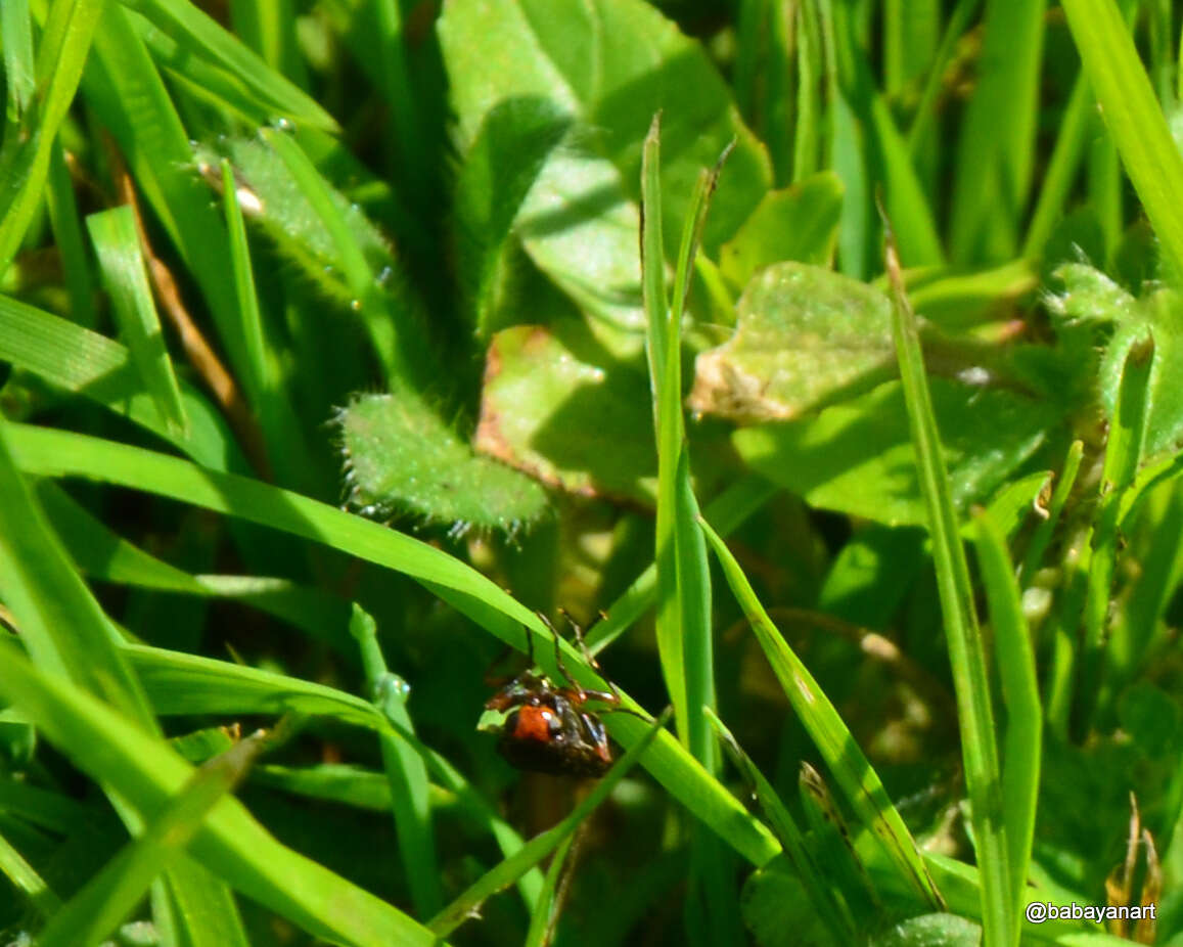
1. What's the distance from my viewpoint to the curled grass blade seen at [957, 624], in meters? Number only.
0.131
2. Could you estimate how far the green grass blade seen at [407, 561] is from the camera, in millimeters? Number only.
145
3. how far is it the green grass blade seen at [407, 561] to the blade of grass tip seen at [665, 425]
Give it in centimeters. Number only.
2.2
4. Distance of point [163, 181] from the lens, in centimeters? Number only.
16.5
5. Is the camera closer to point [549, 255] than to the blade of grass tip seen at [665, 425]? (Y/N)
N
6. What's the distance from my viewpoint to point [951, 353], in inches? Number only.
6.9
